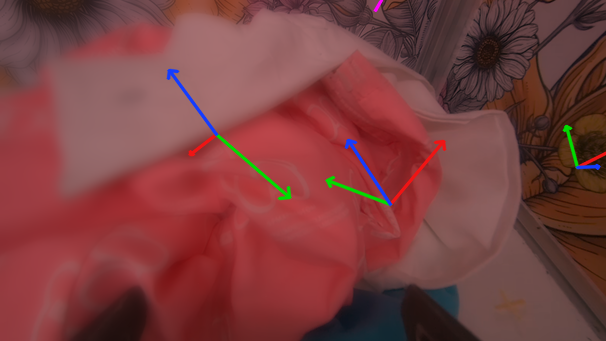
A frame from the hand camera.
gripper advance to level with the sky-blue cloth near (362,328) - 1.3cm
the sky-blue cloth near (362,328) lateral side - Right
